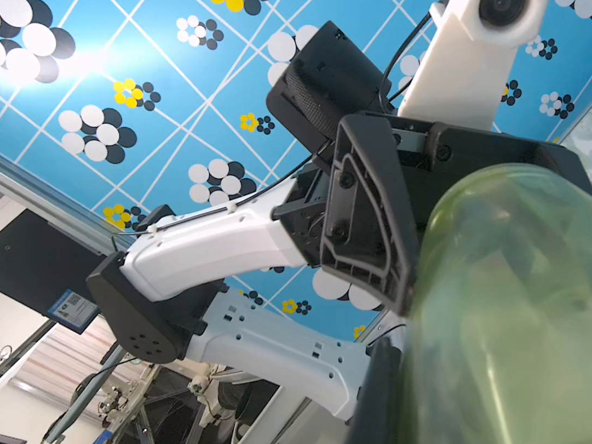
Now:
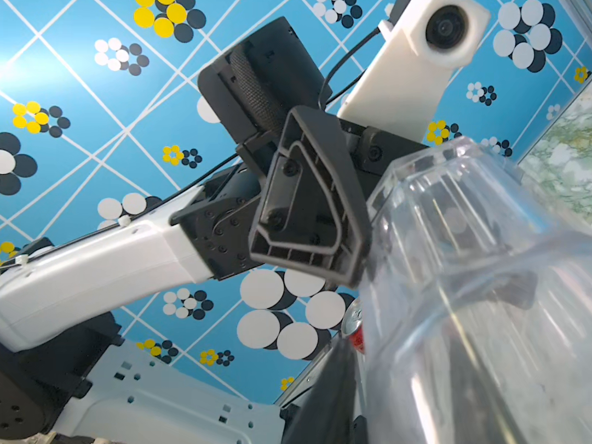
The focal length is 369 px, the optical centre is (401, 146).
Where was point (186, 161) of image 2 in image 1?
[261, 128]
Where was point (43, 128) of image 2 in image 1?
[139, 103]
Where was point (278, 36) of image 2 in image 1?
moved
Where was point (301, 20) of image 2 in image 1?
out of view
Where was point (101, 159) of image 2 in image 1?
[188, 129]
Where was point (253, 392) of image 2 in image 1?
[329, 339]
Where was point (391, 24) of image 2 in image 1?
moved
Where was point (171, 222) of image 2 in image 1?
moved
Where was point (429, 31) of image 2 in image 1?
moved
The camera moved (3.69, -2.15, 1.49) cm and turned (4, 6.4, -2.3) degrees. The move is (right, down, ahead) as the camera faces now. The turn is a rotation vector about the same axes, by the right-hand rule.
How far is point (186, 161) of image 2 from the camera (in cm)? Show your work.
Match in image 1: (261, 128)
Lens distortion: small
Corrected for the turn = (261, 128) rotated by (-4, -6.4, 2.3) degrees = (212, 147)
Shift in x = 212 - 186 = 26 px
Pixels from centre = 212 - 401 = -189 px
Depth = (focal length * move right - pixels from centre * move ahead) / shift = (369 * 3.69 - (-189) * 1.49) / 26 = (1361.61 - (-281.61)) / 26 = 1643.22 / 26 = 63.2 cm
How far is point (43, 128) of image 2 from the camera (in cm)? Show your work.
Match in image 1: (139, 103)
Lens distortion: small
Corrected for the turn = (139, 103) rotated by (-4, -6.4, 2.3) degrees = (75, 114)
Shift in x = 75 - 43 = 32 px
Pixels from centre = 75 - 401 = -326 px
Depth = (focal length * move right - pixels from centre * move ahead) / shift = (369 * 3.69 - (-326) * 1.49) / 32 = (1361.61 - (-485.74)) / 32 = 1847.35 / 32 = 57.7 cm
